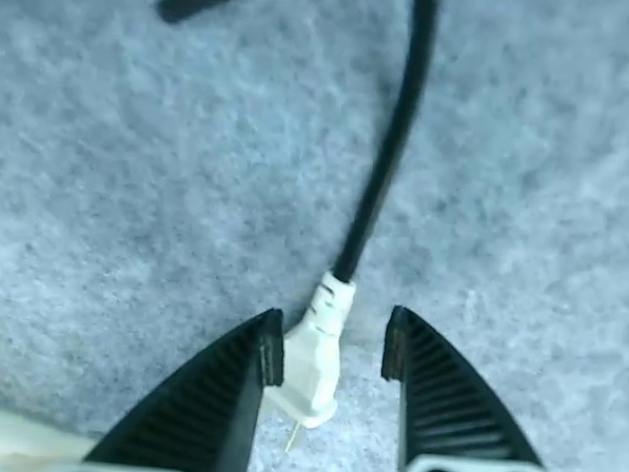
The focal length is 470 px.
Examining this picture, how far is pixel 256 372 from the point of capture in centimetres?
10.7

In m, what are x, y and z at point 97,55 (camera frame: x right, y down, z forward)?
(-0.047, -0.040, 0.105)

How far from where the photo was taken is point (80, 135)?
114 mm

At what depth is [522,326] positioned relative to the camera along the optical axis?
128 mm

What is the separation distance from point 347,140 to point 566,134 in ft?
0.157

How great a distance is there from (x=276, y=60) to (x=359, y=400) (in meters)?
0.101

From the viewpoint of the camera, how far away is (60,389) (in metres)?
0.153

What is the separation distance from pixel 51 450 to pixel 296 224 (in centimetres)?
11.6

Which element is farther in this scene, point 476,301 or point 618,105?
point 476,301

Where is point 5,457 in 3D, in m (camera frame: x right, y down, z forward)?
(-0.099, 0.071, 0.152)

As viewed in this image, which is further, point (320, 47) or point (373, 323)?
point (373, 323)

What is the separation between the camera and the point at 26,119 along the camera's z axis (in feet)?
0.371

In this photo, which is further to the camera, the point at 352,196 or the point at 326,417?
the point at 326,417

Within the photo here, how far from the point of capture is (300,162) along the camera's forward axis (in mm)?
112

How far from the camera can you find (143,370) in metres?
0.146

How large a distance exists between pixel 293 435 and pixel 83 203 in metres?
0.096

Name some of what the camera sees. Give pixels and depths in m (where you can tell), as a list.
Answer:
- cord [391, 156]
- white plug [316, 367]: 0.135 m

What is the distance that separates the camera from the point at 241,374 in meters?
0.100
